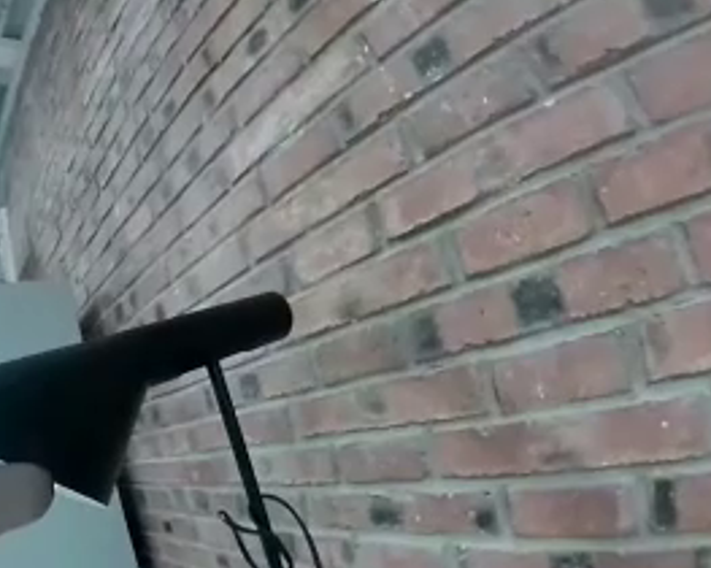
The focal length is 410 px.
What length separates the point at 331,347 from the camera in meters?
0.455

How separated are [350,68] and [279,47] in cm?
11.5

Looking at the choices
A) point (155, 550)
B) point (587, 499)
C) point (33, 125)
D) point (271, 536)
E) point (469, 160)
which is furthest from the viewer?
point (33, 125)

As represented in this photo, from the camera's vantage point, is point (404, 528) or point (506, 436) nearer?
point (506, 436)

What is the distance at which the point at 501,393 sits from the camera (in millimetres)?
356

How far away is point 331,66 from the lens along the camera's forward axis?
1.479ft

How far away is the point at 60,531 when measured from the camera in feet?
1.712

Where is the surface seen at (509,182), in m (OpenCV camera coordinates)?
(0.128, -0.085, 0.358)

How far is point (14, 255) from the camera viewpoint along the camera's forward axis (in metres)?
1.154

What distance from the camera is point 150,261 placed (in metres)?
0.670

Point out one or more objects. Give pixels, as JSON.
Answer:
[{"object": "lamp", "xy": [74, 401]}]

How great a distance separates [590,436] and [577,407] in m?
0.026

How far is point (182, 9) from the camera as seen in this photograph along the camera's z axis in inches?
23.51

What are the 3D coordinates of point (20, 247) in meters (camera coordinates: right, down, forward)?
(-1.190, -0.204, 1.190)

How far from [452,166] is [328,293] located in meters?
0.178

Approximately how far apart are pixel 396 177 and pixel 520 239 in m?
0.130

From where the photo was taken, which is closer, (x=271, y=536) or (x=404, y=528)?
(x=271, y=536)

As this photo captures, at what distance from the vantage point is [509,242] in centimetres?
35.9
